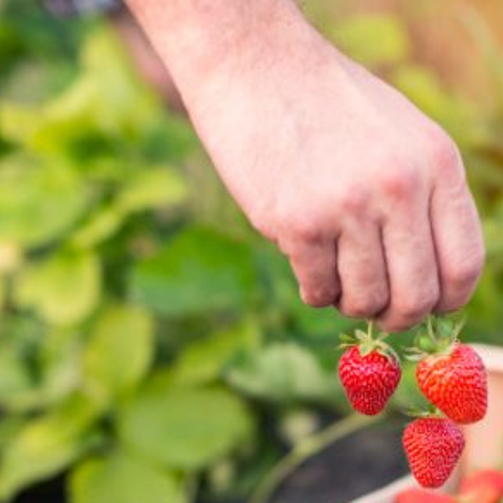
Would a ruler show the strawberry in hand at 369,370 as wider than 0.2 feet? Return a boolean.
False

Can you tell how far the strawberry in hand at 369,370 is from the camera? No need to be exact. Write numbers in words.
Four feet.

I want to know how far the strawberry at 452,375 is from the camera. No need to be exact. Write numbers in words.
Four feet.

teleop here, will the strawberry at 452,375 fit between the pads at 0.04 feet open? Return a boolean.
False

